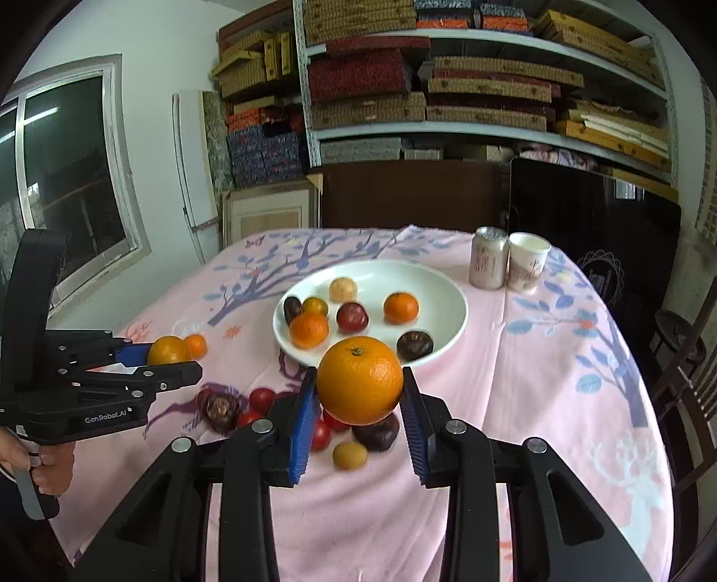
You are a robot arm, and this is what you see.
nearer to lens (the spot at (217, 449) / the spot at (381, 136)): The spot at (217, 449).
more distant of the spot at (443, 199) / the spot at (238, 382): The spot at (443, 199).
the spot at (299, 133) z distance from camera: 48.3 inches.
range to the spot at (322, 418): 9.4 inches.
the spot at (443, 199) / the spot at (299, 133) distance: 32.5 inches.
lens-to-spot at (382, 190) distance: 46.0 inches.
